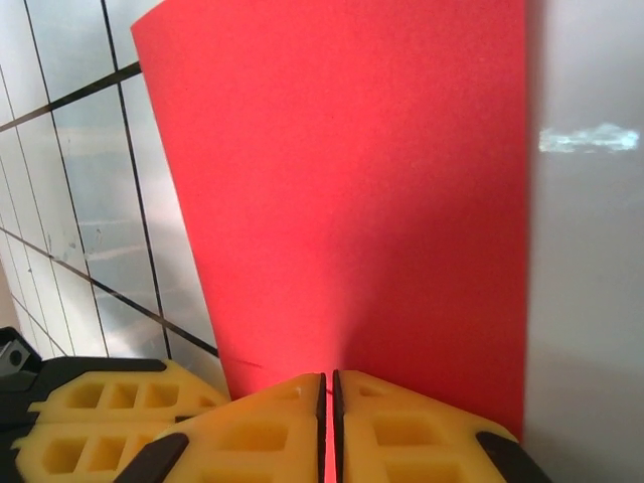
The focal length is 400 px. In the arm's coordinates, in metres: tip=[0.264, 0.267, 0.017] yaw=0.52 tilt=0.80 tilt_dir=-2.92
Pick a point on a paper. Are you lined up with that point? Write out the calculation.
Paper: at (352, 201)
Going straight down, the gripper lands at: (346, 382)
Offset right in the image ~ 0.005 m
Offset up in the image ~ 0.045 m
Image right, in the arm's axes = (cos(yaw), sin(yaw)) = (cos(0.52), sin(0.52)) = (0.868, 0.497)
Image up, in the arm's axes = (-sin(yaw), cos(yaw)) = (-0.497, 0.868)
Move = offset right * image right + offset up * image up = 0.005 * (0.868, 0.497) + 0.045 * (-0.497, 0.868) = (-0.018, 0.042) m
Goal = tip + move = (0.264, 0.267) + (-0.018, 0.042) = (0.246, 0.309) m
Length of the move = sqrt((-0.018)**2 + 0.042**2) = 0.046 m
Lined up (within 0.02 m)? 0.046 >= 0.02, so no
